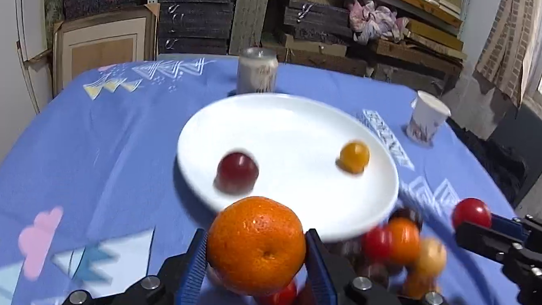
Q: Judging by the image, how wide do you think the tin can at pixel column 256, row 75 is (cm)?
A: About 6.1 centimeters.
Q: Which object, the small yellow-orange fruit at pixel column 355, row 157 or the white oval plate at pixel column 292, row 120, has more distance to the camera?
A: The white oval plate is farther.
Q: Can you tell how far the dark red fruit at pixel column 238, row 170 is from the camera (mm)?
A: Close to 231 millimeters.
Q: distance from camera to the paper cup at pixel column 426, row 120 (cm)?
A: 35.8 centimeters.
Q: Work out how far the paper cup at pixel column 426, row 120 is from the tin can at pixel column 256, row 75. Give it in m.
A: Straight line: 0.304 meters.
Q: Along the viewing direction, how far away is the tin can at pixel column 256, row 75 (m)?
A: Approximately 0.362 meters.
